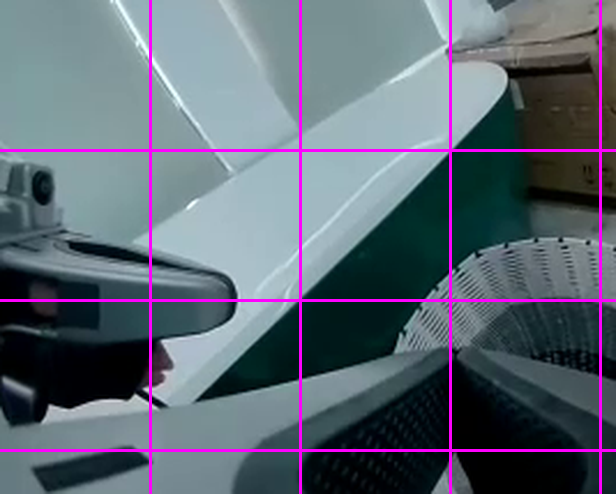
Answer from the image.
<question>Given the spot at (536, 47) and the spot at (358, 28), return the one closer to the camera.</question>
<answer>The spot at (536, 47) is in front.</answer>
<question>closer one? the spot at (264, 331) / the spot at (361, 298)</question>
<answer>Closer: the spot at (264, 331)</answer>
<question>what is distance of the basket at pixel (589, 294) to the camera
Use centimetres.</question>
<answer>Depth: 39.6 cm.</answer>
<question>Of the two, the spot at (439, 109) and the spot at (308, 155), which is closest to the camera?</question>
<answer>Closer: the spot at (439, 109)</answer>
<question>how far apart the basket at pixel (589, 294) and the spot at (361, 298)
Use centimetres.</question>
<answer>Best guess: 33.3 cm.</answer>
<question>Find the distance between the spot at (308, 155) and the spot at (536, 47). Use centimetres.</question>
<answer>Around 64.1 cm, point to point.</answer>
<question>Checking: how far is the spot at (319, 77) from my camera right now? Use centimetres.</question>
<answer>About 110.6 cm from the camera.</answer>
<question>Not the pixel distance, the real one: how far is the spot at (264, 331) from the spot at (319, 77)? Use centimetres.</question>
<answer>approx 97.7 cm</answer>
